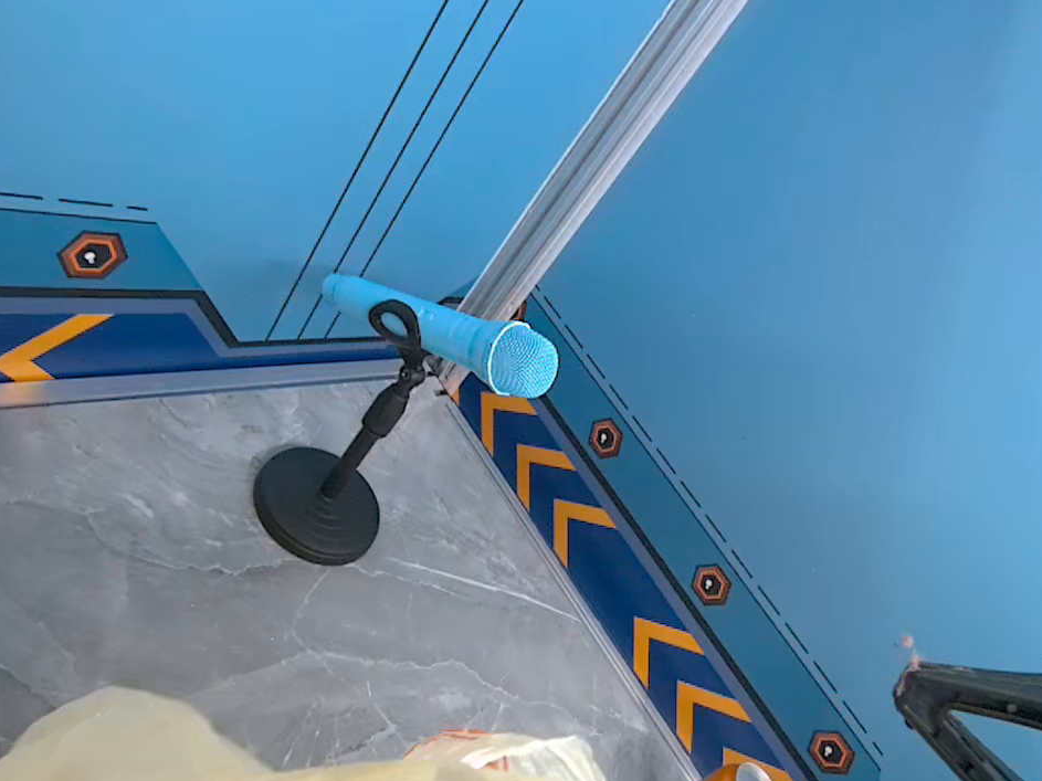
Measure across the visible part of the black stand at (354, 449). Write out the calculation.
Physical size ≈ 20.2 cm
Edges: (286, 549), (423, 350)
Size in the image = √((423 - 286)² + (549 - 350)²) = 242 px
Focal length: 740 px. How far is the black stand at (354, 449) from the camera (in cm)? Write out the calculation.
Depth = focal length · physical size / size in the image = 740 · 20.2 / 242 = 61.8 cm
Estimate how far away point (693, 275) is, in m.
0.810
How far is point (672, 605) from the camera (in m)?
0.868
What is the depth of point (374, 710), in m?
0.594
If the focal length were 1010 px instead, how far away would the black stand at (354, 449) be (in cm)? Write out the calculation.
Depth = focal length · physical size / size in the image = 1010 · 20.2 / 242 = 84.3 cm
